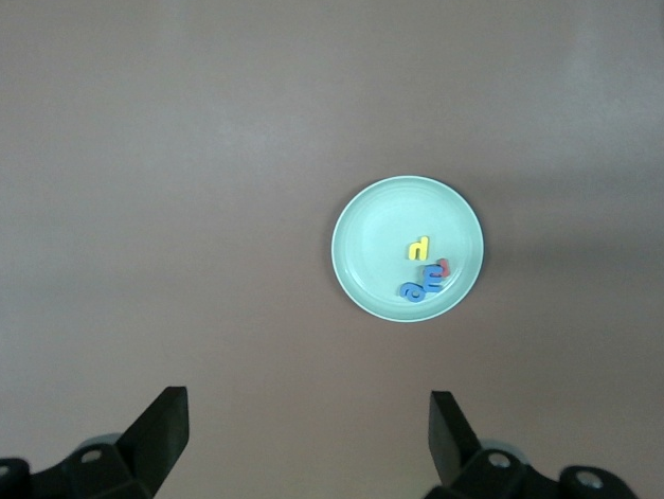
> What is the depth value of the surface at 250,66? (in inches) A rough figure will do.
About 21 in from the camera.
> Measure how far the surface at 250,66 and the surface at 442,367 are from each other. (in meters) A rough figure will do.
I get 0.50 m.
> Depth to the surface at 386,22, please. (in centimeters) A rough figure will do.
Somewhere near 52 cm.
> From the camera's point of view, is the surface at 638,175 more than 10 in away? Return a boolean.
true
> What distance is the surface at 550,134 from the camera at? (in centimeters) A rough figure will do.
Its depth is about 52 cm.
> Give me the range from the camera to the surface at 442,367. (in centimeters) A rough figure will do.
Roughly 60 cm from the viewpoint.
